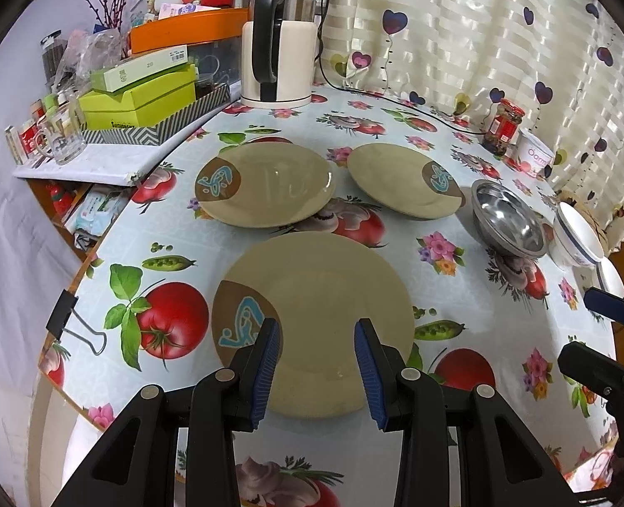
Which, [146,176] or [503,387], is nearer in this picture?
[503,387]

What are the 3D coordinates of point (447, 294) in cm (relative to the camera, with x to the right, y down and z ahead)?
(12.5, 3.7, 21.1)

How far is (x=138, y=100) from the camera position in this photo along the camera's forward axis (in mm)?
279

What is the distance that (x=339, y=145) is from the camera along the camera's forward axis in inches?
13.67

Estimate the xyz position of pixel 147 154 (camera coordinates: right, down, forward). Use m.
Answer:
(-0.254, -0.156, 0.316)

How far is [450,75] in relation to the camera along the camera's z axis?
0.447 meters

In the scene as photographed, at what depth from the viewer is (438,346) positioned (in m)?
0.180

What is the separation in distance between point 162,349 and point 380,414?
0.166 meters

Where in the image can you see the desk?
(475, 314)

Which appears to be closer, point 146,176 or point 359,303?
point 359,303

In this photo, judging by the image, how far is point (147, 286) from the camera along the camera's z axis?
0.190 m

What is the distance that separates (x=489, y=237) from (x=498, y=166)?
0.309 meters

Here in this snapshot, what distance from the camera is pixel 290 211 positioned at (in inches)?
9.41

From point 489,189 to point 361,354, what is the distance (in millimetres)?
300

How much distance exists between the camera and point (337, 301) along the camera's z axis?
195 mm

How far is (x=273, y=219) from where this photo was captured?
0.228 metres

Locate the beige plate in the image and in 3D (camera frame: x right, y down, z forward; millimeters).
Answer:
(316, 306), at (3, 40, 191)

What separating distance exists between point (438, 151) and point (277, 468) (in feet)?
1.569

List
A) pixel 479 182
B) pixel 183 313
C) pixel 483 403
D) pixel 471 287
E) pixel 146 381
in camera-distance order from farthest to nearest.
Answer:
pixel 479 182 → pixel 471 287 → pixel 183 313 → pixel 146 381 → pixel 483 403
